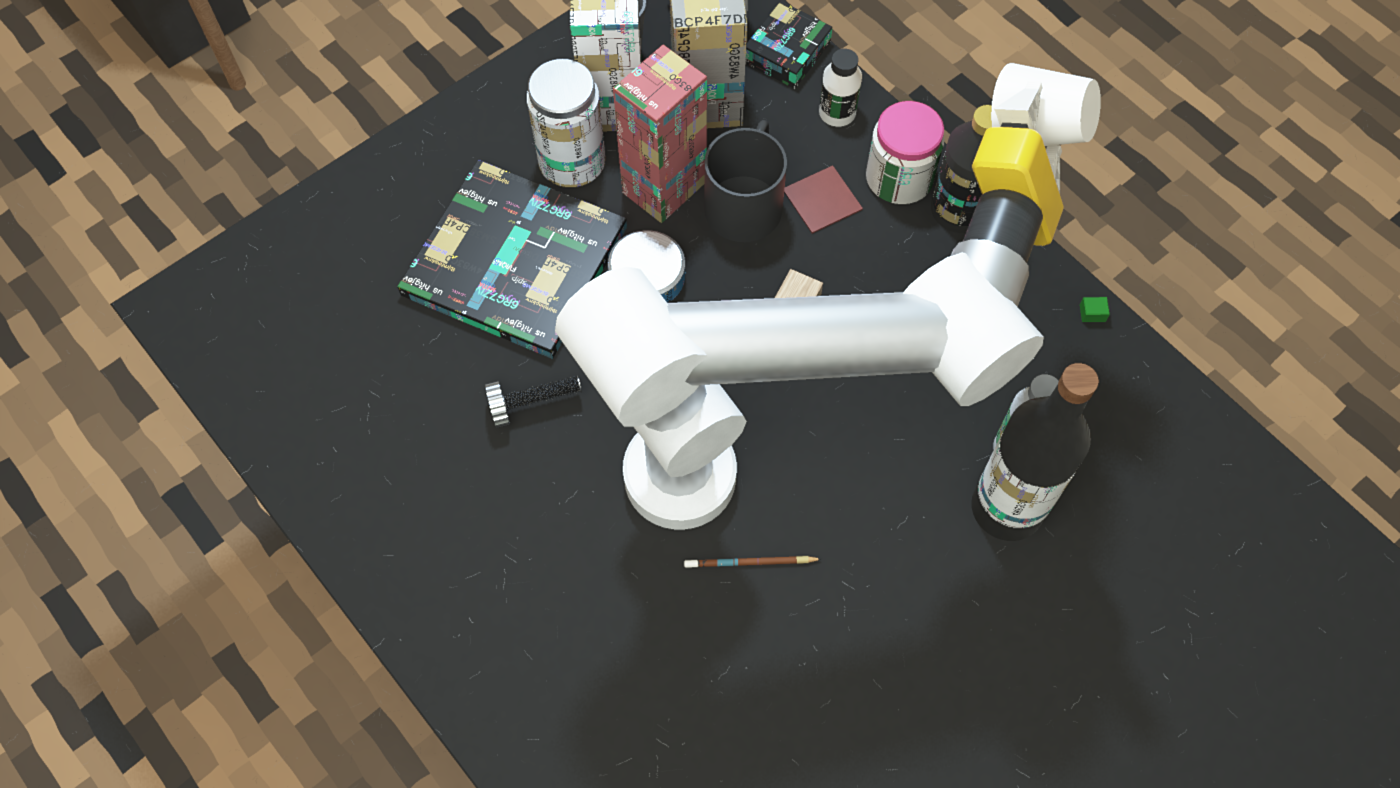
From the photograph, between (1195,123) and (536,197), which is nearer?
(536,197)

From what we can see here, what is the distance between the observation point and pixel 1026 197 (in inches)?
46.80

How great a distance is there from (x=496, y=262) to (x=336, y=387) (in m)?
0.22

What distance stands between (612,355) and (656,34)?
0.74 m

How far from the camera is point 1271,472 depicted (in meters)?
1.44

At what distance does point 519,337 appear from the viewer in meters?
1.49

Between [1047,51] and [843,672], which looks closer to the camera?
[843,672]

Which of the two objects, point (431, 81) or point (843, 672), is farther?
point (431, 81)

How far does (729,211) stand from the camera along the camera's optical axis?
1.51m

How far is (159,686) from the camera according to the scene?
77.61 inches

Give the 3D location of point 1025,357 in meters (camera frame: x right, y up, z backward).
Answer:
(0.276, 0.031, -1.163)

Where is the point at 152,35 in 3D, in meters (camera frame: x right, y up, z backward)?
(-0.942, 0.617, -2.363)

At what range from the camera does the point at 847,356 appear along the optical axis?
1.12 m

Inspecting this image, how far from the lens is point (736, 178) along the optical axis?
5.239 ft

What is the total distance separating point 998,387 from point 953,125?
130.2cm

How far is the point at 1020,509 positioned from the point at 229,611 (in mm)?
1234

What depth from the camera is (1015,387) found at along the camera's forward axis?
1485 mm
